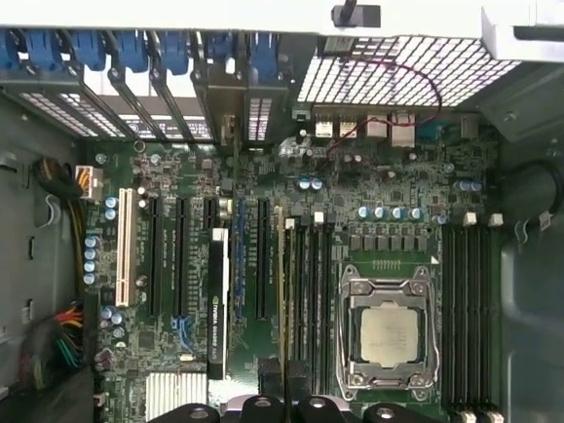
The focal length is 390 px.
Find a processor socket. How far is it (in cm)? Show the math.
Location: (388, 350)
Edges: (387, 279), (387, 389)
Span in the image = 389 - 279 = 110 px
True span ≈ 8.3 cm
Distance from the camera = focal length × true span / span in the image = 390 × 8.3 / 110 = 29.4 cm
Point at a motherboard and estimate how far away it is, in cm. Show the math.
Location: (340, 262)
Edges: (87, 287), (498, 280)
Span in the image = √((498 - 87)² + (287 - 280)²) = 411 px
True span ≈ 31.5 cm
Distance from the camera = focal length × true span / span in the image = 390 × 31.5 / 411 = 29.9 cm
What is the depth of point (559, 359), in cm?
24.5
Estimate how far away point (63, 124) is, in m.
0.25
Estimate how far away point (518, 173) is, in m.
0.28
